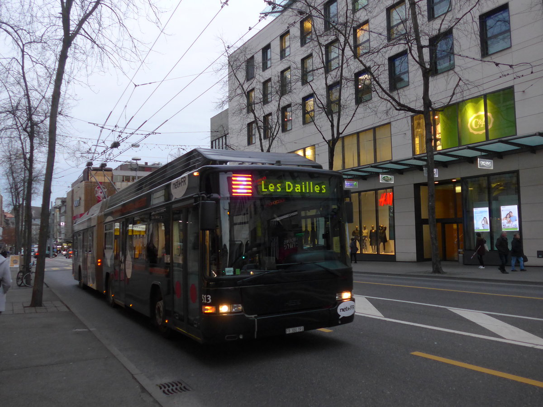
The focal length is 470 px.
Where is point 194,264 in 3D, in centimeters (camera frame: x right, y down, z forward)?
(-105, 83, 640)

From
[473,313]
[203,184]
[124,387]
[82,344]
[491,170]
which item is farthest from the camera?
[491,170]

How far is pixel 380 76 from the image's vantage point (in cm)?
2656

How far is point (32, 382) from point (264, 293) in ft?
9.52

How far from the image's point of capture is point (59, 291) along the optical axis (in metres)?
16.9

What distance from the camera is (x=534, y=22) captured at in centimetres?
1938

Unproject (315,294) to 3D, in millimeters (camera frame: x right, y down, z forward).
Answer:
(606, 1265, 6547)

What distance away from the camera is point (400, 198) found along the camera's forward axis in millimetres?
26578

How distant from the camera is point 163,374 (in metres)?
5.98

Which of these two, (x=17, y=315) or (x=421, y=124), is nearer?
(x=17, y=315)

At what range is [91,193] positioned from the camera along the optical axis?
7631cm

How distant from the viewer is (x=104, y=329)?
30.2 feet

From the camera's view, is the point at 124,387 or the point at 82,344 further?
the point at 82,344

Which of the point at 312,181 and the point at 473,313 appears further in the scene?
the point at 473,313

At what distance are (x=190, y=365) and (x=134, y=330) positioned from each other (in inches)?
121

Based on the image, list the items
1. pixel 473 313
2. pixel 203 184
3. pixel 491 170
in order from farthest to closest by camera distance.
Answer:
pixel 491 170 → pixel 473 313 → pixel 203 184

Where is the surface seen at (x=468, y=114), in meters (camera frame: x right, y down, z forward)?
(9.35, -4.24, 22.41)

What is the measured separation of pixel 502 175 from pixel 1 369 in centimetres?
2084

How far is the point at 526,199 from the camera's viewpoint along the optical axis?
65.7ft

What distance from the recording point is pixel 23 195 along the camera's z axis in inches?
1209

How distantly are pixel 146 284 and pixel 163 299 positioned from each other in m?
1.13

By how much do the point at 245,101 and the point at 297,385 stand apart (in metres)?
32.3

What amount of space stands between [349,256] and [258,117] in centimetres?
2650
